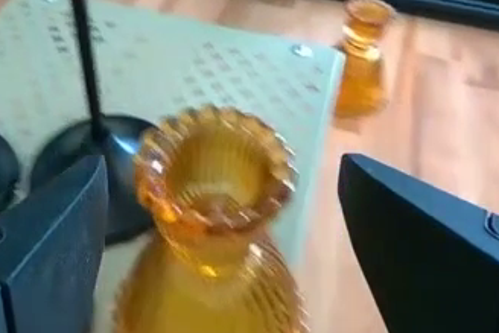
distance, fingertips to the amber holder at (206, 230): 14 mm
